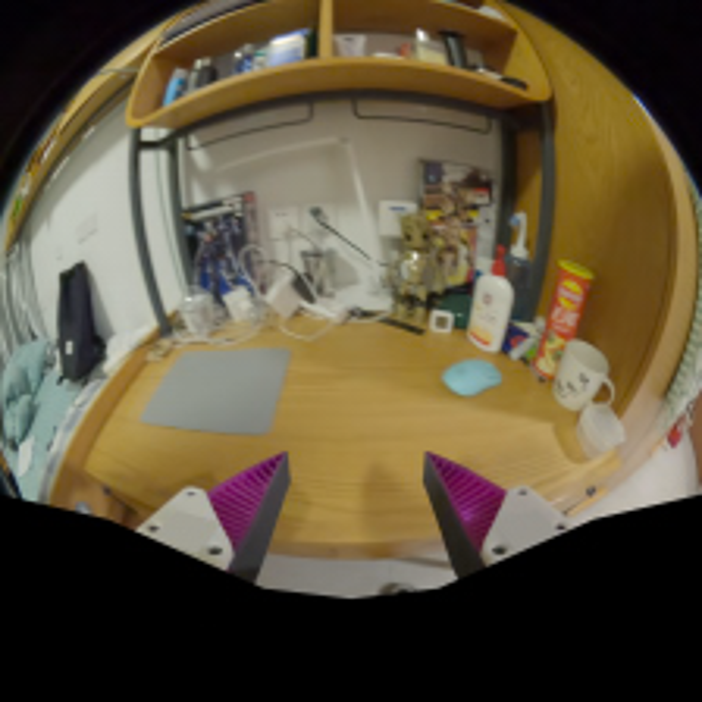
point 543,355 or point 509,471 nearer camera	point 509,471
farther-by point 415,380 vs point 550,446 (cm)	14.2
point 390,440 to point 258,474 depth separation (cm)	22.0
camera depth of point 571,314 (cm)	33.8
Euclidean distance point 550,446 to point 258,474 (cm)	38.4
